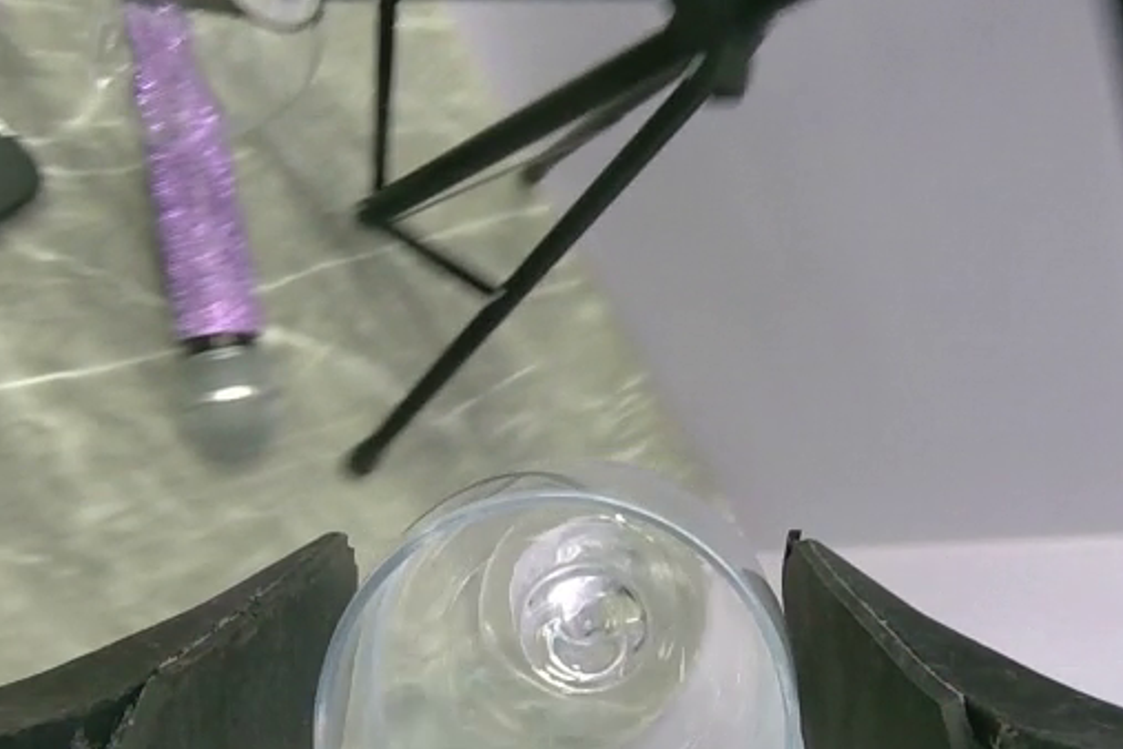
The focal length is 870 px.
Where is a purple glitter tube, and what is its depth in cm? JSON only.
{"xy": [209, 264], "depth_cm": 44.9}
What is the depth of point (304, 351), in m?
0.522
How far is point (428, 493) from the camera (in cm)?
57.8
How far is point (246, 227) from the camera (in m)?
0.505
